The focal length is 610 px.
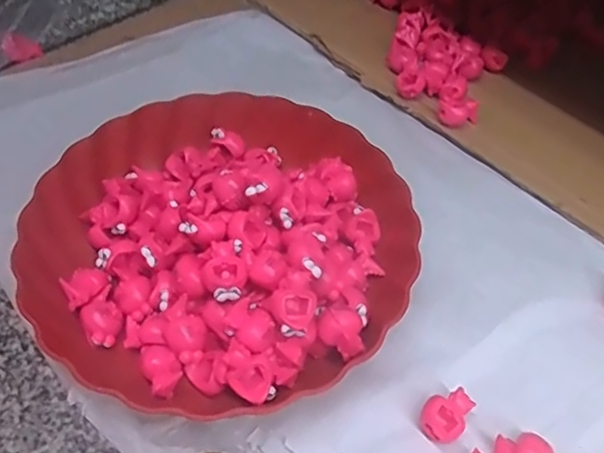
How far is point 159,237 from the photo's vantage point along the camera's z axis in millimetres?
394

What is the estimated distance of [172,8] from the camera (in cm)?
62.4

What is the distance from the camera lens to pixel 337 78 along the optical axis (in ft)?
1.779

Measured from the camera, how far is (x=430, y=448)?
13.66 inches

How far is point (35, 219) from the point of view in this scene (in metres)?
0.388

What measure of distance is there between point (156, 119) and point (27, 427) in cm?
22.2

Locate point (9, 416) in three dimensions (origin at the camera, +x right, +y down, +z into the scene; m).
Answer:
(-0.171, 0.111, 0.360)

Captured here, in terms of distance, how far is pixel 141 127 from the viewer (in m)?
0.444

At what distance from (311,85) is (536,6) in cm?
24.5

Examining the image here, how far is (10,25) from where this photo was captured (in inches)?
20.96

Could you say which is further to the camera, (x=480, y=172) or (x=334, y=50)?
(x=334, y=50)

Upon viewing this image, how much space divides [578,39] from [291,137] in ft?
1.016

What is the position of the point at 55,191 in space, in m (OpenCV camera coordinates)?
(-0.162, -0.023, 0.405)

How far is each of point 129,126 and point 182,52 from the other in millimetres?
139

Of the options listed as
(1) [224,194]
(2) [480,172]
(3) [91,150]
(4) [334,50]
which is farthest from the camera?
(4) [334,50]

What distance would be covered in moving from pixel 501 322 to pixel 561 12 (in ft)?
1.166

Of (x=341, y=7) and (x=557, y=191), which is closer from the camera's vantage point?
(x=557, y=191)

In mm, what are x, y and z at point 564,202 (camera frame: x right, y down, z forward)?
(202, -18, 461)

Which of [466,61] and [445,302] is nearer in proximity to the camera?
[445,302]

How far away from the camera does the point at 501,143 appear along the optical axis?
49.2 centimetres

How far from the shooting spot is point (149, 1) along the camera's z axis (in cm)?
61.5

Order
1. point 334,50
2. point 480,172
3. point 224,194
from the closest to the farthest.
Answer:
1. point 224,194
2. point 480,172
3. point 334,50

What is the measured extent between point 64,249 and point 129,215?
4.6cm
